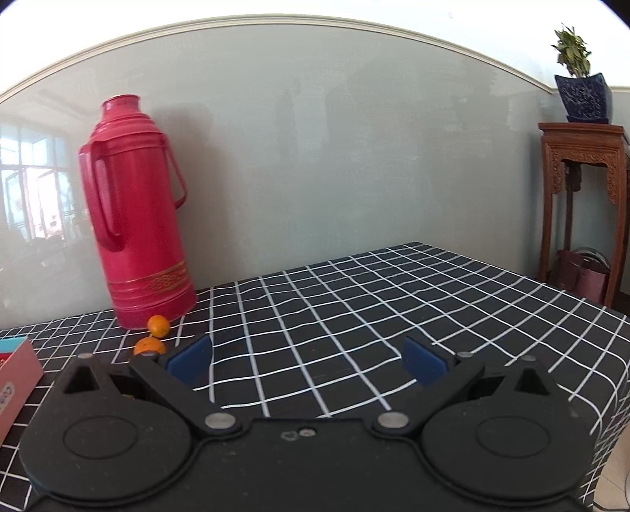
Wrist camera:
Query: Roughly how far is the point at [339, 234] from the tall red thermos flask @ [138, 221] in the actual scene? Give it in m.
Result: 0.386m
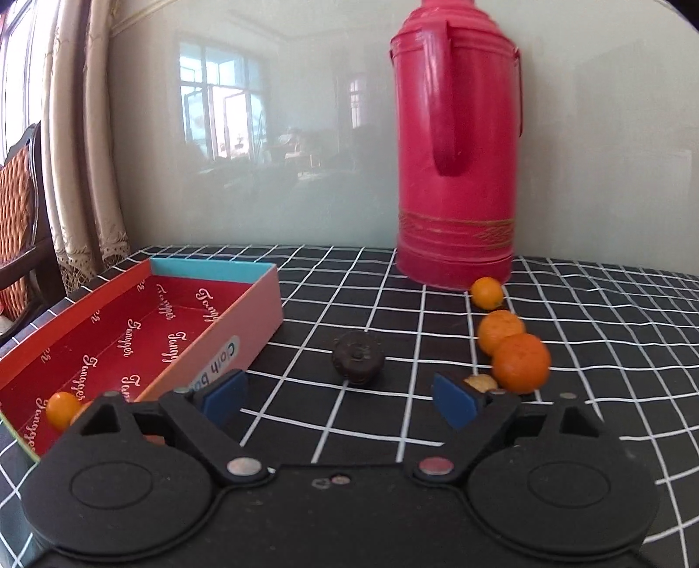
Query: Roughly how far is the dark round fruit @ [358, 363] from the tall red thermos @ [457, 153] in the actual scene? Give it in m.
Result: 0.207m
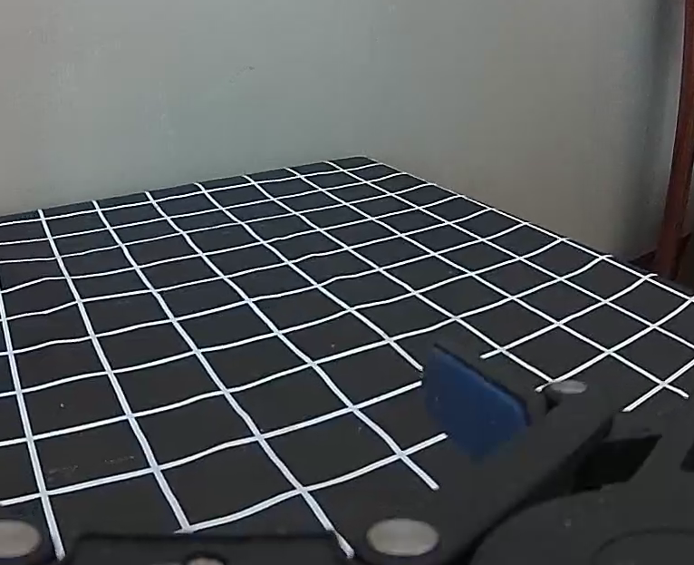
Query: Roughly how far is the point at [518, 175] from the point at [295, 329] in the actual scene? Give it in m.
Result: 0.548m
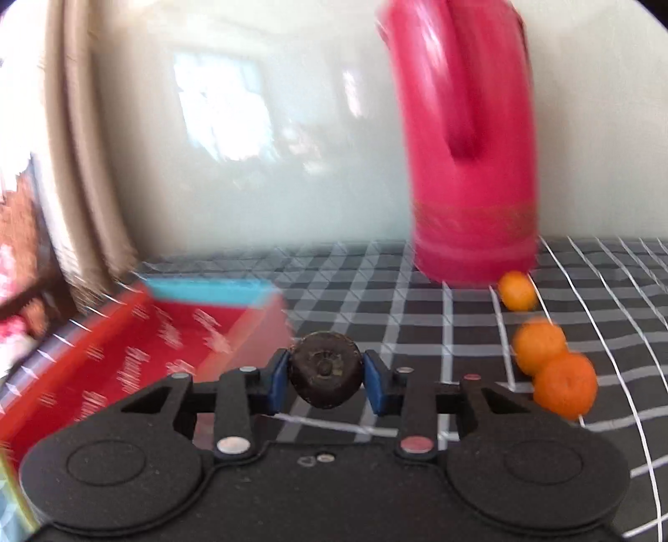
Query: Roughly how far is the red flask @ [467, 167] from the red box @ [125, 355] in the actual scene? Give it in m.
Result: 0.361m
